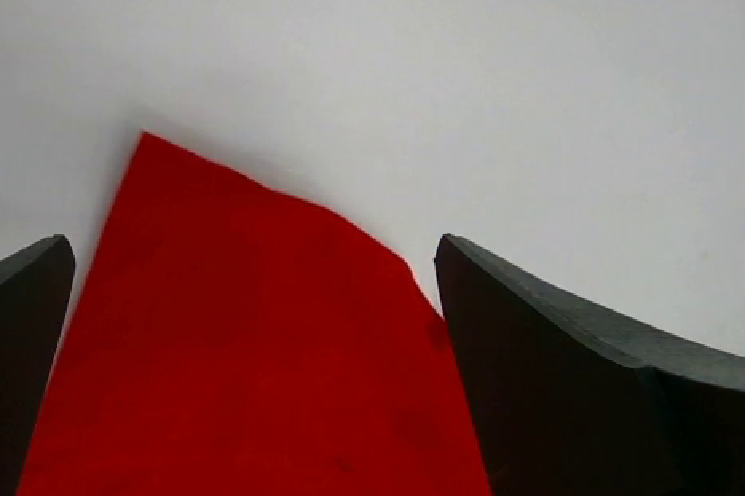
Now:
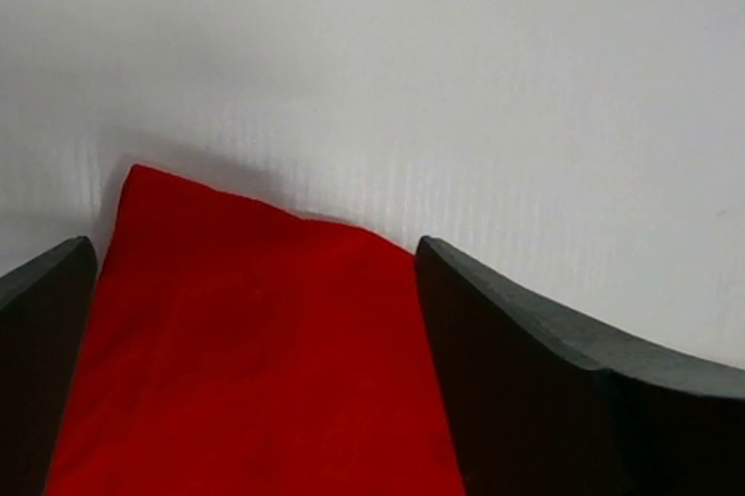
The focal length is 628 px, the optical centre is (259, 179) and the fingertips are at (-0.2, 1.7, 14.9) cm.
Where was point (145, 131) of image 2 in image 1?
[156, 111]
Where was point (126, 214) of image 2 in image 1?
[134, 171]
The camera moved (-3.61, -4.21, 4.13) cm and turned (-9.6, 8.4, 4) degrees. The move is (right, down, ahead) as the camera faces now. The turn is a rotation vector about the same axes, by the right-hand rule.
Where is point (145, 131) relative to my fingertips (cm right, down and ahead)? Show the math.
Same point in image 1: (156, 111)
Lens distortion: small
Corrected for the turn = (156, 111) rotated by (9.6, -8.4, -4) degrees = (44, 8)
Parallax in y = 8 - 131 = -123 px
Pixels from centre = 8 - 179 = -171 px
Depth = (focal length * move down - pixels from centre * move ahead) / parallax = (628 * (-4.21) - (-171) * 4.13) / (-123) = (-2643.88 - (-706.23)) / (-123) = -1937.65 / (-123) = 15.8 cm
Right of the camera = (x - centre x) * depth / focal length = (145 - 259) * 15.8 / 628 = -2.9 cm
Down from the camera = (y - centre y) * depth / focal length = (131 - 179) * 15.8 / 628 = -1.2 cm
Offset = (right, down, depth) - fingertips = (-2.9, -1.2, 15.8) - (-0.2, 1.7, 14.9) = (-2.7, -2.9, 0.9) cm
Between the fingers? no
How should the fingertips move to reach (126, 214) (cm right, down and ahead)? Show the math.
Same point in image 1: (134, 171)
Lens distortion: small
Corrected for the turn = (134, 171) rotated by (9.6, -8.4, -4) degrees = (28, 75)
Parallax in y = 75 - 214 = -139 px
Pixels from centre = 75 - 179 = -104 px
Depth = (focal length * move down - pixels from centre * move ahead) / parallax = (628 * (-4.21) - (-104) * 4.13) / (-139) = (-2643.88 - (-429.52)) / (-139) = -2214.36 / (-139) = 15.9 cm
Right of the camera = (x - centre x) * depth / focal length = (126 - 259) * 15.9 / 628 = -3.4 cm
Down from the camera = (y - centre y) * depth / focal length = (214 - 179) * 15.9 / 628 = 0.9 cm
Offset = (right, down, depth) - fingertips = (-3.4, 0.9, 15.9) - (-0.2, 1.7, 14.9) = (-3.2, -0.8, 1.0) cm
Between the fingers? maybe
